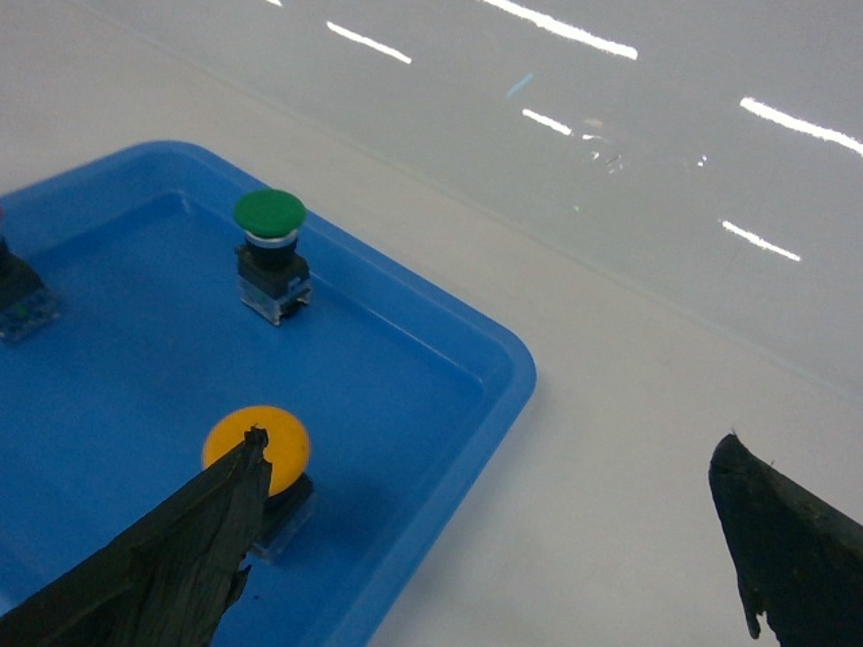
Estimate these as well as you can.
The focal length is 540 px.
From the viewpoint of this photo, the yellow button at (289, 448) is 20.0 cm away.
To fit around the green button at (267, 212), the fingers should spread 3.6 cm.
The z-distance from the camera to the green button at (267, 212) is 28.4 cm.
